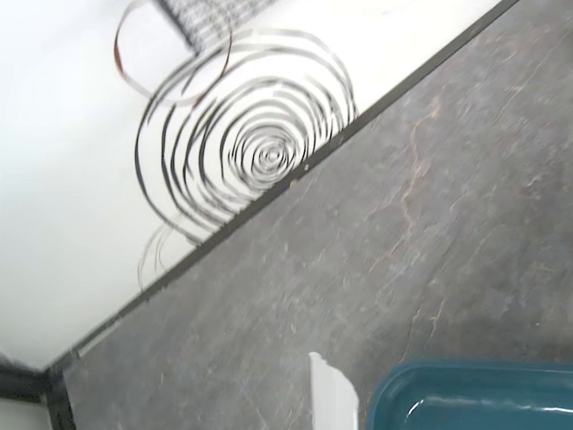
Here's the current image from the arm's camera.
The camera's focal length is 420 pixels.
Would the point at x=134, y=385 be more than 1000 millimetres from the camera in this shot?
no
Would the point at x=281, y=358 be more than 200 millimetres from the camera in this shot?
yes
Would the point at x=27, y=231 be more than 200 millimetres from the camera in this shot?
yes
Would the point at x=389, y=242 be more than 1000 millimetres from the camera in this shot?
no
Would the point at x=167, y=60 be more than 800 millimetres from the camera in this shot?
no
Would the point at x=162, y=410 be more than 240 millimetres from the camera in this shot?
yes
